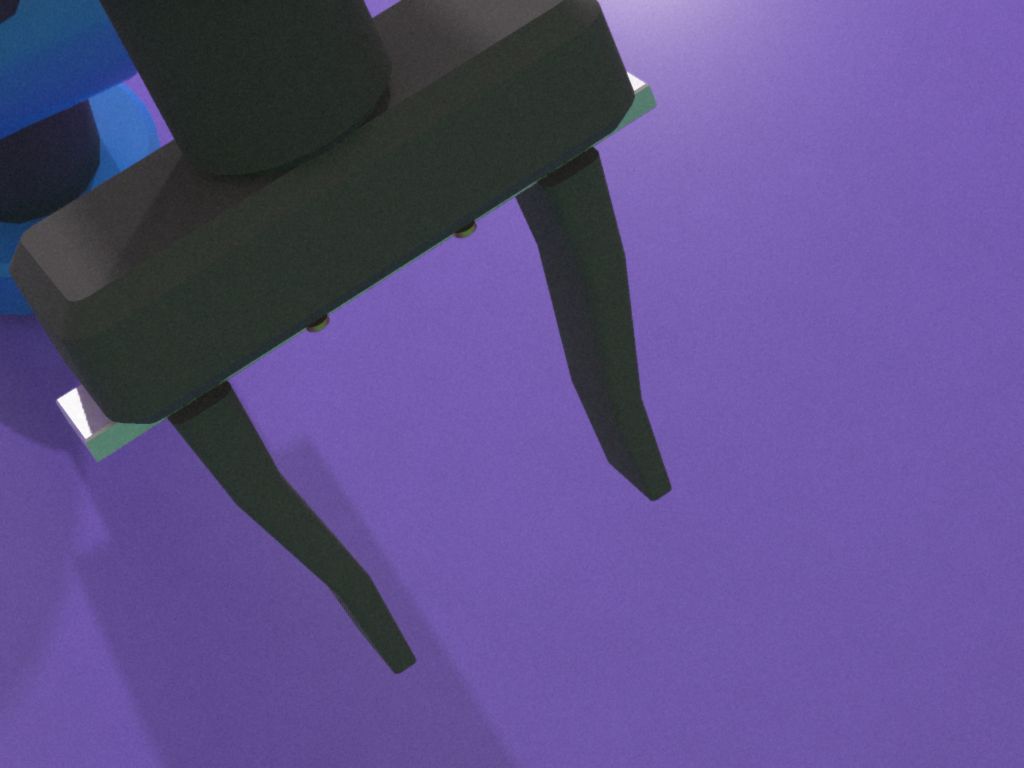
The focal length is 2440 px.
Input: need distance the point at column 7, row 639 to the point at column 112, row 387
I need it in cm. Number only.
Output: 51.2
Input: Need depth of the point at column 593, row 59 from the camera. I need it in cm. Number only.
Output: 46.2
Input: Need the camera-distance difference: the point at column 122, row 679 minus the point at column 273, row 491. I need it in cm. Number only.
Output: 44.0
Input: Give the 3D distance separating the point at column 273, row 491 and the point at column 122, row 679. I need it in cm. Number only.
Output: 46.1
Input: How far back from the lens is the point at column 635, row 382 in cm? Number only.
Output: 51.4
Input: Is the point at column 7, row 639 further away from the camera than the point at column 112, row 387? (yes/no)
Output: yes
